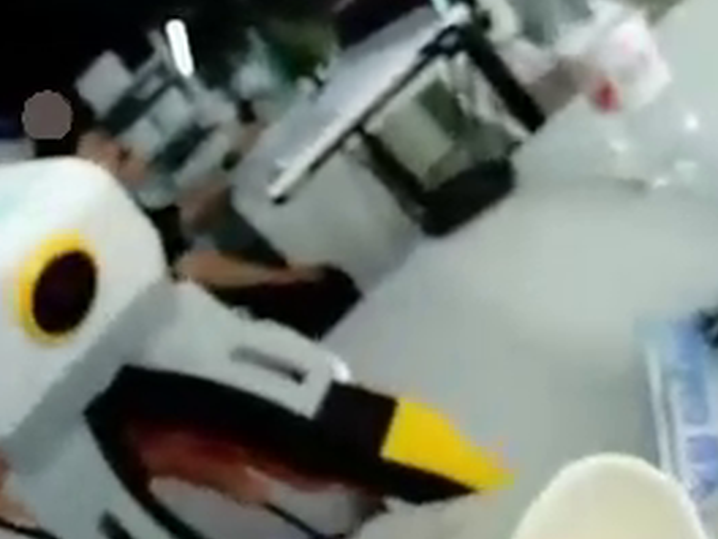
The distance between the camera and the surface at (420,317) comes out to 0.445 m.
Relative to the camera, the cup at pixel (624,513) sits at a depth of 0.096 m.
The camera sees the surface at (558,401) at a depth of 0.275 m.
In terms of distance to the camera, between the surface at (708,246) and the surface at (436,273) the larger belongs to the surface at (436,273).
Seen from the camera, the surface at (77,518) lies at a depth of 0.129 m.
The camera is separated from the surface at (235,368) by 0.168 m.
